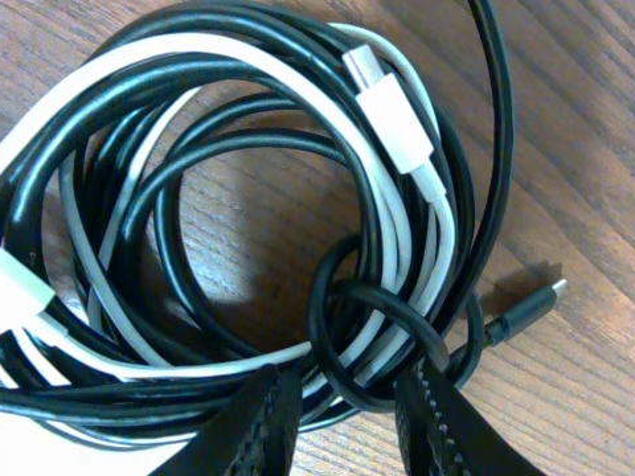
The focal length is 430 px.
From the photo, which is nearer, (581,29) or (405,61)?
(405,61)

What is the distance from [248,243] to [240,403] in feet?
0.189

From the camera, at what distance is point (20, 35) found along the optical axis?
111mm

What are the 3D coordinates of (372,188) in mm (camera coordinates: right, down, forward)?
(13, -11, 97)

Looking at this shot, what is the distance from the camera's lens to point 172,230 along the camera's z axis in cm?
11.4

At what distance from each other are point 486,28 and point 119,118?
93 millimetres

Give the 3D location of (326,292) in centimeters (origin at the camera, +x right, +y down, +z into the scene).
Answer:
(0.2, 1.4, 10.7)

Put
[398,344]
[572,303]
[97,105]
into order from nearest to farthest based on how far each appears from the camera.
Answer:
[97,105] < [398,344] < [572,303]

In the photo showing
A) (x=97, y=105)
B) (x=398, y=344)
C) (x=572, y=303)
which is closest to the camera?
(x=97, y=105)

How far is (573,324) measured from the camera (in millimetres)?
141

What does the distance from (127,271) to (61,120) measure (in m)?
0.042

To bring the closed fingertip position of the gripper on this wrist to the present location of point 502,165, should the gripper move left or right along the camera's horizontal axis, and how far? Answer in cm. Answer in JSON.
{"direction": "right", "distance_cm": 4.3}

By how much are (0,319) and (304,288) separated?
7.1 centimetres

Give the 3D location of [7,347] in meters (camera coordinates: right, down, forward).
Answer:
(-0.072, 0.026, 0.105)

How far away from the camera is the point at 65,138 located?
0.290 ft

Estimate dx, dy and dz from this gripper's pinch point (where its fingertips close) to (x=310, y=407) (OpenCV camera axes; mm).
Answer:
(-8, 11, 20)

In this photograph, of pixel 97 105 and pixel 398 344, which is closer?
pixel 97 105

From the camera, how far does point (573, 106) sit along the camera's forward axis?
13.0cm

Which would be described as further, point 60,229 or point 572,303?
point 572,303

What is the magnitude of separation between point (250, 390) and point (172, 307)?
0.178 feet

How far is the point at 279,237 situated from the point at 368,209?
0.115 feet

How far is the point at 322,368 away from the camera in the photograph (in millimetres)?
104

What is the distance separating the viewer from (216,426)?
0.067 metres

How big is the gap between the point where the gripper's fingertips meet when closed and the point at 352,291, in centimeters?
2.3

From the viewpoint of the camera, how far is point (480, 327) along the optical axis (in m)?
0.126

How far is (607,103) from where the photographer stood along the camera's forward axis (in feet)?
0.430

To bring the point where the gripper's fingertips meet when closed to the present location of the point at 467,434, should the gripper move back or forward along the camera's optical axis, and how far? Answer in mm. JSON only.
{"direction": "back", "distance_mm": 33}
